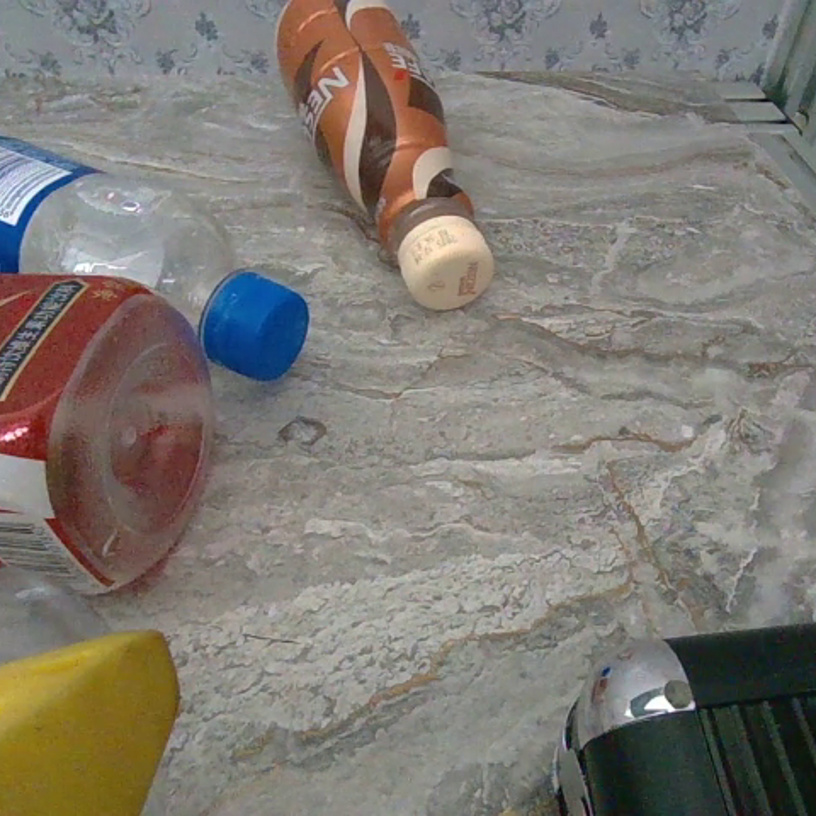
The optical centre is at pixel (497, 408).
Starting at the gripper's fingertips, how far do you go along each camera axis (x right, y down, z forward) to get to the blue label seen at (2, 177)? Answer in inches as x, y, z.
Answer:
(-5.8, -4.1, 3.9)
